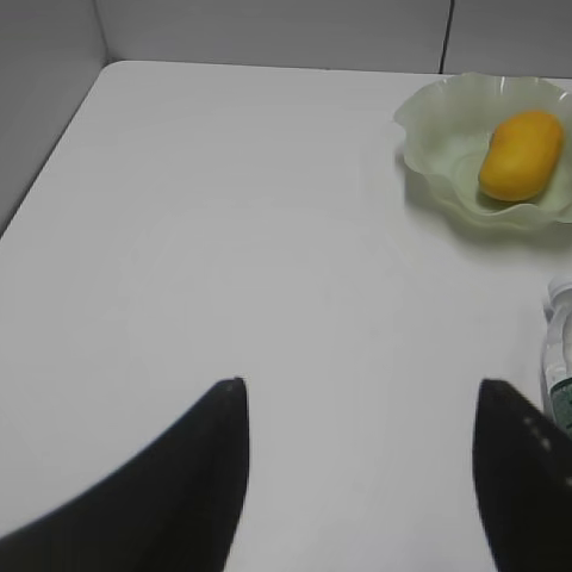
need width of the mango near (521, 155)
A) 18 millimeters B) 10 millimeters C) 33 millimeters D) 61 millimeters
D)
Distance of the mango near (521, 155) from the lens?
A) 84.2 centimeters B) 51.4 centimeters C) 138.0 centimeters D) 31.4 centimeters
B)
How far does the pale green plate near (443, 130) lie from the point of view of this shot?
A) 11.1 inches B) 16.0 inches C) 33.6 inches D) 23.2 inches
D)
